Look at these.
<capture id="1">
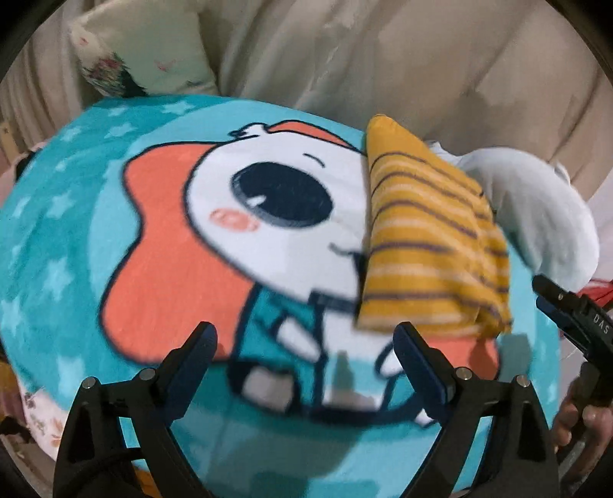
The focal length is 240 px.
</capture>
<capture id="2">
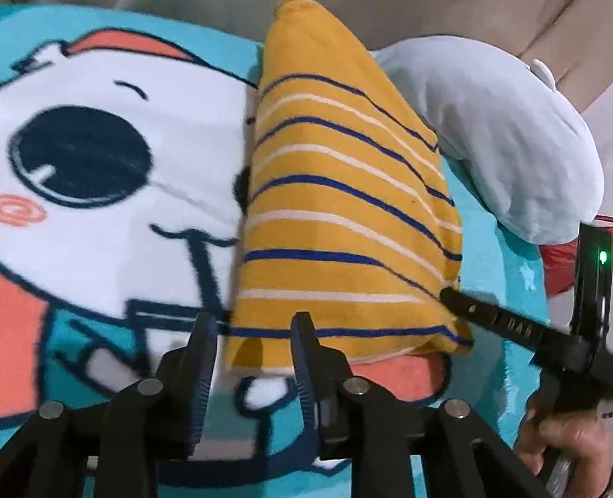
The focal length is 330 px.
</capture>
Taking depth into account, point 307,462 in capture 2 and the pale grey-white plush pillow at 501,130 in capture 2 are fifteen inches apart.
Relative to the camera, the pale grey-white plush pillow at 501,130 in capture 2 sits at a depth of thirteen inches.
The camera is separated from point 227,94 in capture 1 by fifteen inches.
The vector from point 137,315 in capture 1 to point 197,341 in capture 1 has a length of five inches.
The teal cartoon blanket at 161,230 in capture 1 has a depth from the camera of eight inches.
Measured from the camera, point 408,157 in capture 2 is ten inches away.
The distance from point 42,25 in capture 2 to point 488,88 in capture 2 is twenty inches.
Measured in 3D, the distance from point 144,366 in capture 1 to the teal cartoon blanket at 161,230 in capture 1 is five inches.
